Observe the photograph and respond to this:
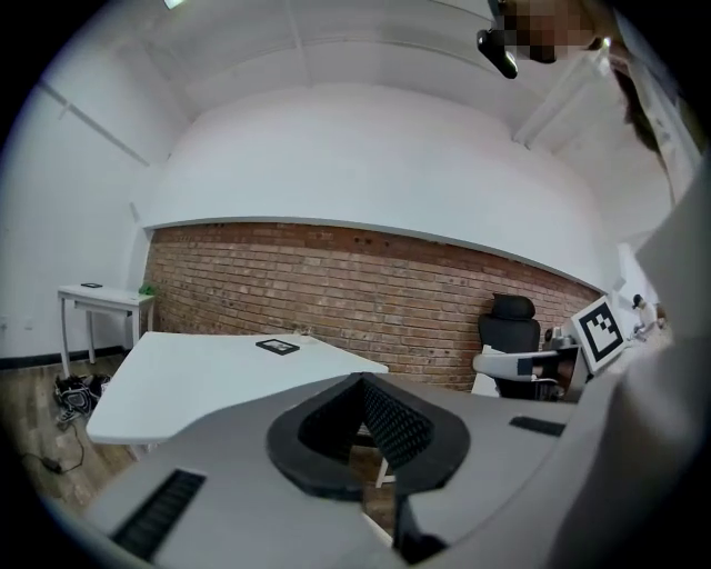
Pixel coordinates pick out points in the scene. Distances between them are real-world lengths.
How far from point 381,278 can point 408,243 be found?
28.6 cm

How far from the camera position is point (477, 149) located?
91.6 centimetres

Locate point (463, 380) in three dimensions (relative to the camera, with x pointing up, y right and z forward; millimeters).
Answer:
(-638, 725, 924)

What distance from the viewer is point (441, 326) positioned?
970 millimetres

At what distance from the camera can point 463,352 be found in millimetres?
945

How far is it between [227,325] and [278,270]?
0.563m

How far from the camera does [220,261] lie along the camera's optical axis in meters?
1.056

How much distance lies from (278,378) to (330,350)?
1.140 ft

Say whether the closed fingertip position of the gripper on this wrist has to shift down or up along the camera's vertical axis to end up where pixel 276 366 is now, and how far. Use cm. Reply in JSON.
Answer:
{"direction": "down", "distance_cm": 21.0}

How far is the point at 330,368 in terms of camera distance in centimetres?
55.1

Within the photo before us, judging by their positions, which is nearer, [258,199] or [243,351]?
[243,351]

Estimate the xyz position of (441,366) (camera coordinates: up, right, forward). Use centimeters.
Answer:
(-51.3, 54.7, 94.3)

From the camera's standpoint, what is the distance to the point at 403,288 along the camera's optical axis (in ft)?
3.283

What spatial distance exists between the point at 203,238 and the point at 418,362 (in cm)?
188.3

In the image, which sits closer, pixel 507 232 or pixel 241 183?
pixel 507 232

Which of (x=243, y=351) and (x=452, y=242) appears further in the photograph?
(x=452, y=242)

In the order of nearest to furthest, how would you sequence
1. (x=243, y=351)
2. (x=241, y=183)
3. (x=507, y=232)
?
(x=243, y=351)
(x=507, y=232)
(x=241, y=183)

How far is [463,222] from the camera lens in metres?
0.885

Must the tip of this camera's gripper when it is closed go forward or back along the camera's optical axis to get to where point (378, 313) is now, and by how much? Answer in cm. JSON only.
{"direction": "forward", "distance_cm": 88.1}

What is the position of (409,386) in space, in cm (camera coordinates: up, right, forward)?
(-6.3, 3.3, 9.3)

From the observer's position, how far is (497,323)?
0.829 metres

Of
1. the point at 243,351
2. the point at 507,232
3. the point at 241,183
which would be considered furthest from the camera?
the point at 241,183

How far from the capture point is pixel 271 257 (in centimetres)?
104.4

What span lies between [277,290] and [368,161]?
1.022 metres

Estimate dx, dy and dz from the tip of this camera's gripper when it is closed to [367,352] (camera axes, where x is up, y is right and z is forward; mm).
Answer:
(-351, 59, 859)

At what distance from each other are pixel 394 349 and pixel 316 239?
85.3cm

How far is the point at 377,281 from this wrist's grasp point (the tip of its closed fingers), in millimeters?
911
